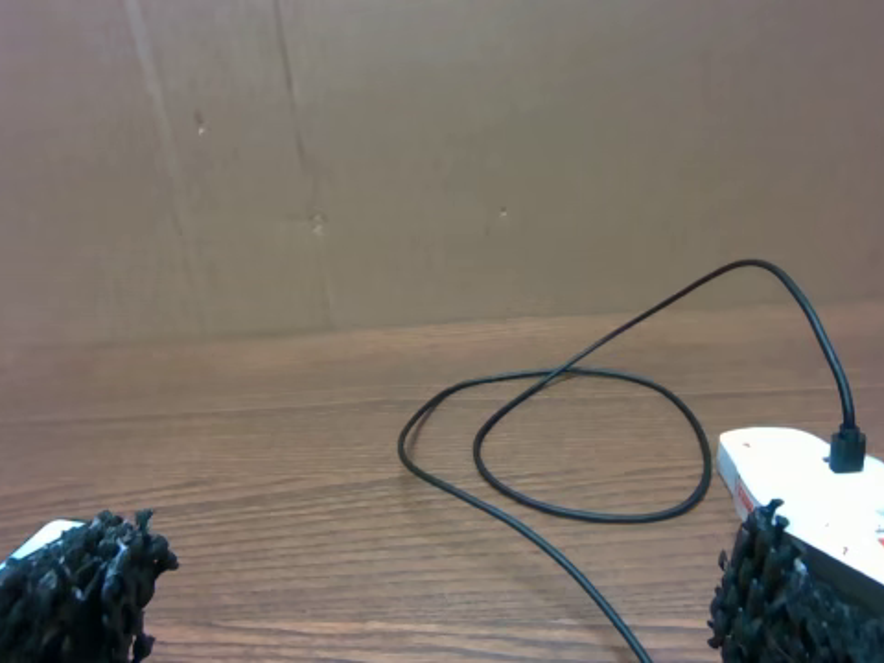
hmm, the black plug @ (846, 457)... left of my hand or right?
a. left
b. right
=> b
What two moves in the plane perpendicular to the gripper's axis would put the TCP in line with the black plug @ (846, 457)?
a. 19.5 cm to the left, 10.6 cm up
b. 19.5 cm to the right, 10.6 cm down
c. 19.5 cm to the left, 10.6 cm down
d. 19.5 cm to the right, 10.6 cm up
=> b
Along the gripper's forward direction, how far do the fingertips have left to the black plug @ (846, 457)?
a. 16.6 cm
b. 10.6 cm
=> a
